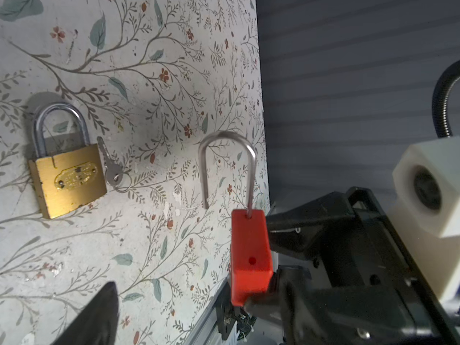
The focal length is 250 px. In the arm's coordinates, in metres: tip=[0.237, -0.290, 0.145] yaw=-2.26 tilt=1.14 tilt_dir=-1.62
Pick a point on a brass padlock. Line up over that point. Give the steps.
Brass padlock: at (67, 181)
Where the gripper would land: (21, 251)
Gap right in the image ≈ 0.018 m
Gap up in the image ≈ 0.042 m
Image right, in the arm's axes = (cos(yaw), sin(yaw)) = (cos(-2.26), sin(-2.26)) = (-0.636, -0.772)
Image up, in the arm's axes = (-sin(yaw), cos(yaw)) = (0.772, -0.636)
Move = gap right · image right + gap up · image up = 0.018 · (-0.636, -0.772) + 0.042 · (0.772, -0.636) = (0.021, -0.041) m
New position = tip + move = (0.237, -0.290) + (0.021, -0.041) = (0.258, -0.331) m
Length of the move = √(0.021² + (-0.041)²) = 0.046 m
Already lined up (within 0.02 m)? 0.046 ≥ 0.02, so no
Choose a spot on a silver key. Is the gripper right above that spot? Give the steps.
Silver key: at (110, 166)
Where the gripper would land: (21, 251)
Gap right in the image ≈ 0.066 m
Gap up in the image ≈ 0.055 m
Image right, in the arm's axes = (cos(yaw), sin(yaw)) = (cos(-2.26), sin(-2.26)) = (-0.636, -0.772)
Image up, in the arm's axes = (-sin(yaw), cos(yaw)) = (0.772, -0.636)
Move = gap right · image right + gap up · image up = 0.066 · (-0.636, -0.772) + 0.055 · (0.772, -0.636) = (0.000, -0.086) m
New position = tip + move = (0.237, -0.290) + (0.000, -0.086) = (0.237, -0.376) m
Length of the move = √(0.000² + (-0.086)²) = 0.086 m
Lined up (within 0.02 m)? 0.086 ≥ 0.02, so no
